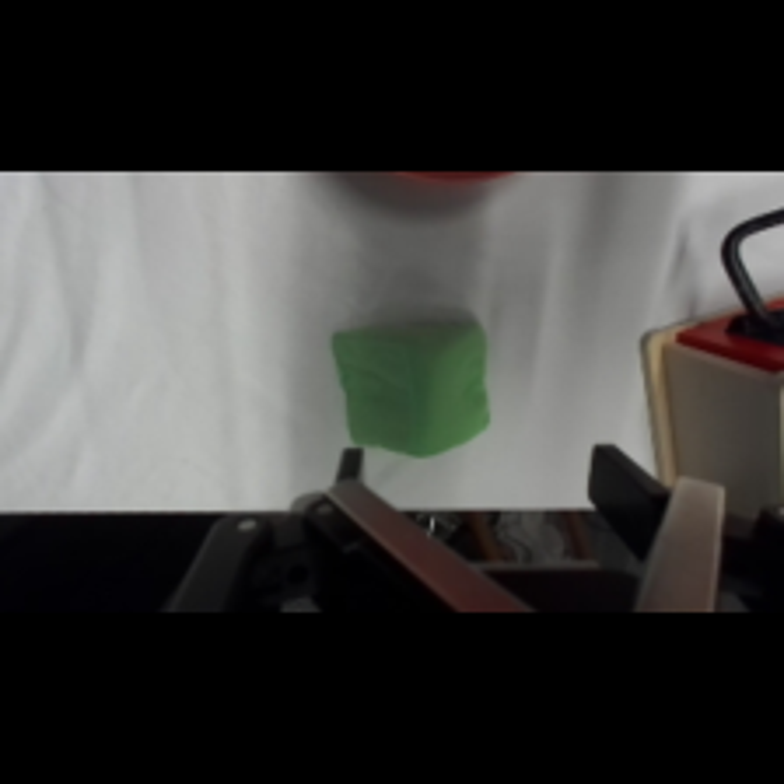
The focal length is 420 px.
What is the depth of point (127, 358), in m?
0.281
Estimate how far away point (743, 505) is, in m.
0.247
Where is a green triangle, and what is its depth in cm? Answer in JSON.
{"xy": [414, 386], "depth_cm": 25.5}
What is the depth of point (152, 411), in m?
0.293
